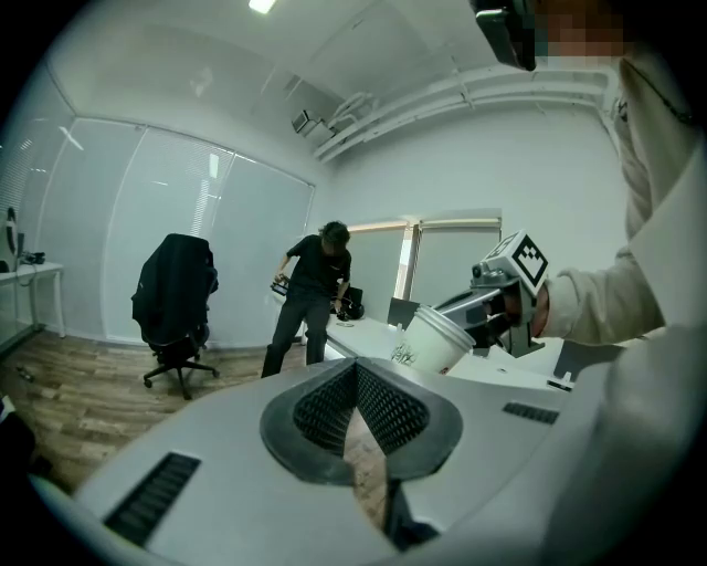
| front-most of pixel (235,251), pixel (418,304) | pixel (418,304) |
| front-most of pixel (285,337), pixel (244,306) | pixel (285,337) |
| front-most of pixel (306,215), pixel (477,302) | pixel (477,302) |
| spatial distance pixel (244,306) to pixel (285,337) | 112 centimetres |
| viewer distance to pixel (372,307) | 169 centimetres |
